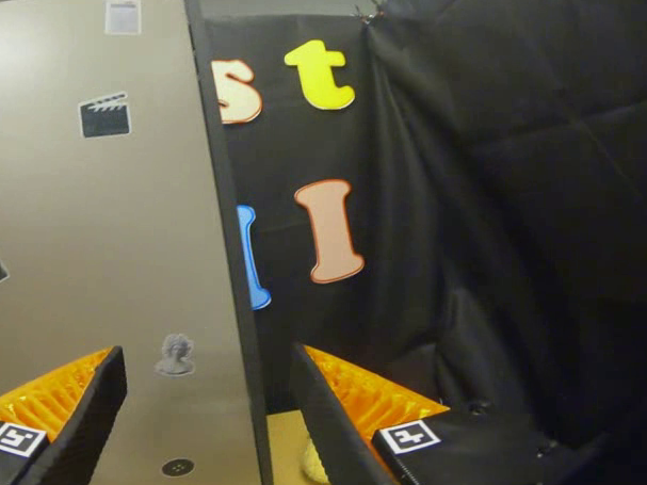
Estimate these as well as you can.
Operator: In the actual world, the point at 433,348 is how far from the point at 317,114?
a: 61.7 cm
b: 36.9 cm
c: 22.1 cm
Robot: a: 61.7 cm
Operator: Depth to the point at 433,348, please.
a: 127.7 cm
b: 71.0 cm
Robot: b: 71.0 cm
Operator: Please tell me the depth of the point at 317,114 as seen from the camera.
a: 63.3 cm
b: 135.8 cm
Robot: a: 63.3 cm
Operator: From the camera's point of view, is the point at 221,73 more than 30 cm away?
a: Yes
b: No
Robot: a: Yes
